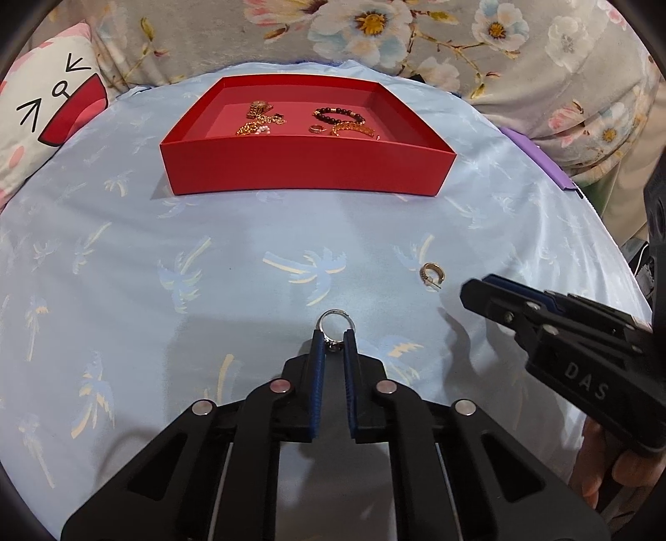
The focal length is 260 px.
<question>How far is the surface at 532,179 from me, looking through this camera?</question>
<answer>About 34.9 cm.</answer>
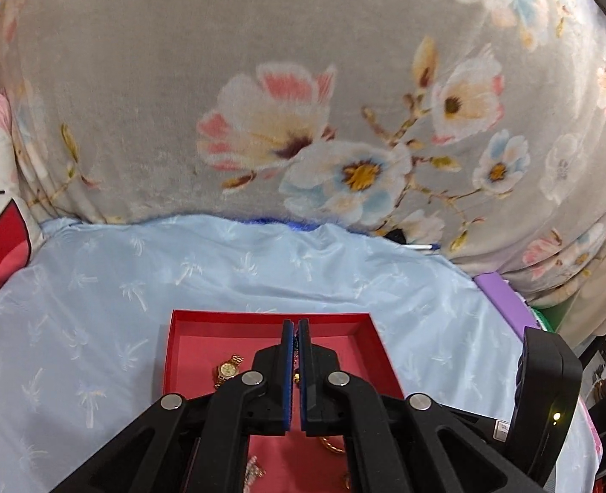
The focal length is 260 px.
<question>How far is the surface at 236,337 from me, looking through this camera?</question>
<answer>About 29.8 cm.</answer>
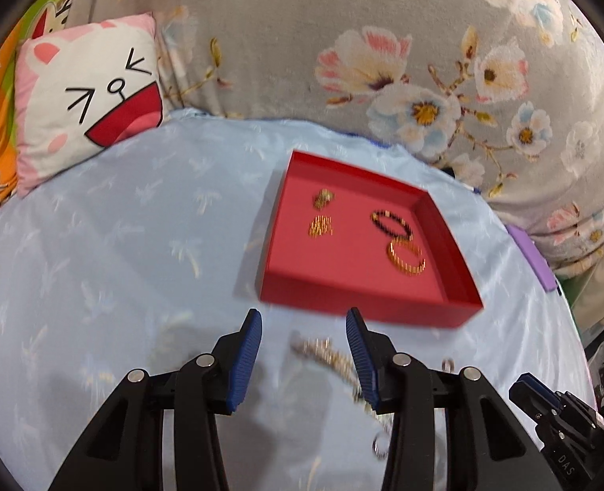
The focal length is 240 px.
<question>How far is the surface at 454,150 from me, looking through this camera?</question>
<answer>About 50.7 cm.</answer>
